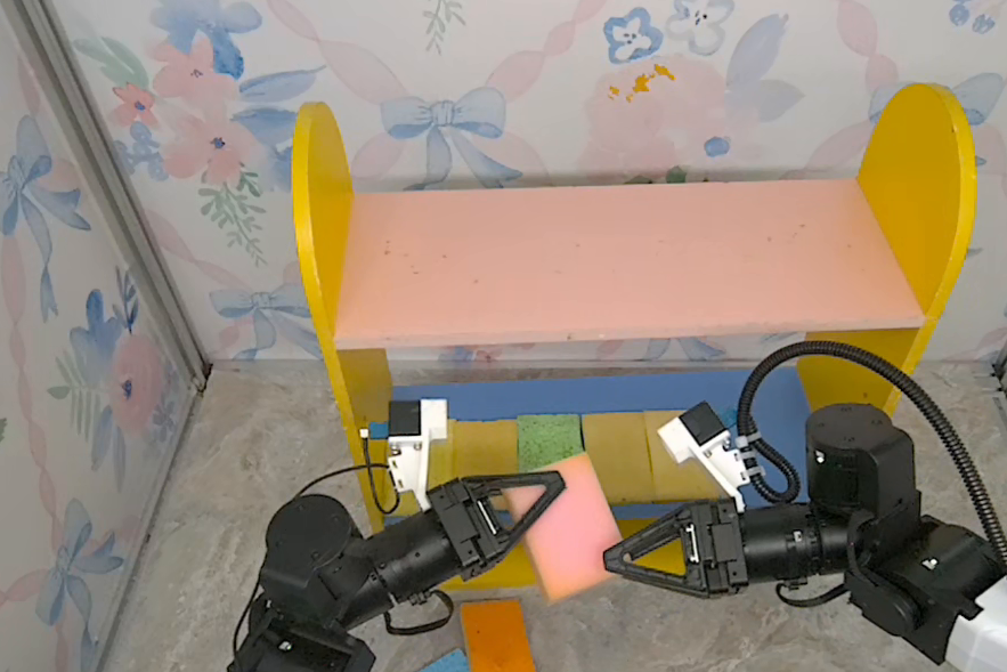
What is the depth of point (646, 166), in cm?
102.9
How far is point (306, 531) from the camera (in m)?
0.558
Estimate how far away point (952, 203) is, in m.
0.645
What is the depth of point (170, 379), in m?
1.215
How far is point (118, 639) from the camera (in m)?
1.015
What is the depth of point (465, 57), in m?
0.929
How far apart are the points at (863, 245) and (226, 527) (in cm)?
79.6
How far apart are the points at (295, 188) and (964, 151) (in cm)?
50.1
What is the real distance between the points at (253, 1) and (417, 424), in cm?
53.7
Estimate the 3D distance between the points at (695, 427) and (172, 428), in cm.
85.8
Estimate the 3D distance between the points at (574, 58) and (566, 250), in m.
0.302
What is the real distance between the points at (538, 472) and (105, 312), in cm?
68.4
